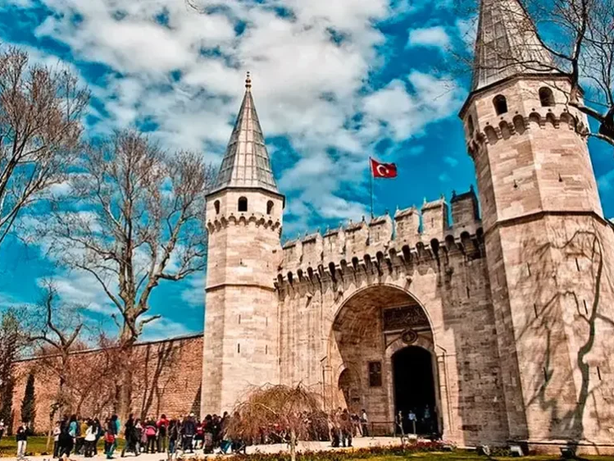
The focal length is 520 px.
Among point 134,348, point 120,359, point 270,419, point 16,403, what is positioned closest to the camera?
point 270,419

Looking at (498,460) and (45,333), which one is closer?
(498,460)

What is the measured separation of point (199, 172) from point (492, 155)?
14.0 meters

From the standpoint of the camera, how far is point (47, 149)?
16.1 meters

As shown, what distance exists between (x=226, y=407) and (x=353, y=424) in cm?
469

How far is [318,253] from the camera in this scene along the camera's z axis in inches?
827

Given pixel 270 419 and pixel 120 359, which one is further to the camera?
pixel 120 359

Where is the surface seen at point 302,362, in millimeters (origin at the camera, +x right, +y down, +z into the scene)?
(-192, 5139, 20265)

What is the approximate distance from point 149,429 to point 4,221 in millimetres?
7738

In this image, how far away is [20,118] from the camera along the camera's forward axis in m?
15.3

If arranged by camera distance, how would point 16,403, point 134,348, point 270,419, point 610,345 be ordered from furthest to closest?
1. point 16,403
2. point 134,348
3. point 610,345
4. point 270,419

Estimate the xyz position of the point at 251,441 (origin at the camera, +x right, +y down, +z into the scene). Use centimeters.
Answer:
(-139, 525, 1299)

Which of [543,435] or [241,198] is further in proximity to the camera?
[241,198]

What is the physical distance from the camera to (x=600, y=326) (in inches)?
537

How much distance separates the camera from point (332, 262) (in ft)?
66.5

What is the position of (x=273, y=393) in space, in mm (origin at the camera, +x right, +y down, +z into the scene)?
(-760, 3676, 11795)

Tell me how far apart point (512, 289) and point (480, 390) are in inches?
133

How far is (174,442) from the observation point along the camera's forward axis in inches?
634

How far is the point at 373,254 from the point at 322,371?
4780 millimetres

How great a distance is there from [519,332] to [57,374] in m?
21.6

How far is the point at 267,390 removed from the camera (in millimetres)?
12005

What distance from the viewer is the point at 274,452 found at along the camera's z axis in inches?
555

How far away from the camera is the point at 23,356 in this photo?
95.7ft
